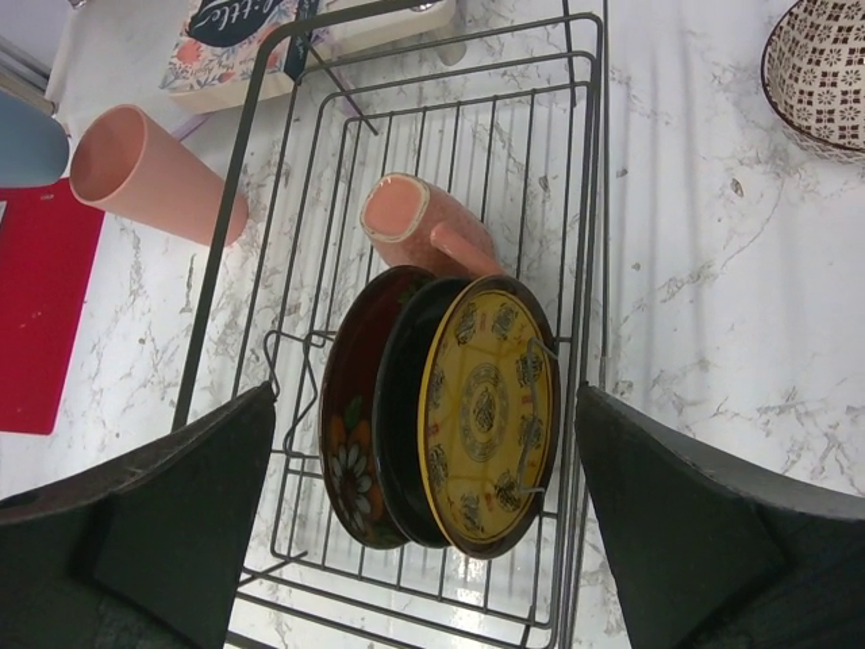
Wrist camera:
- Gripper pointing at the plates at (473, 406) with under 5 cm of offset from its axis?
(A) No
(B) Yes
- (A) No
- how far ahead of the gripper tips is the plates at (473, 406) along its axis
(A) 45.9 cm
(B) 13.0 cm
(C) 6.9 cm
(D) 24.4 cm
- (C) 6.9 cm
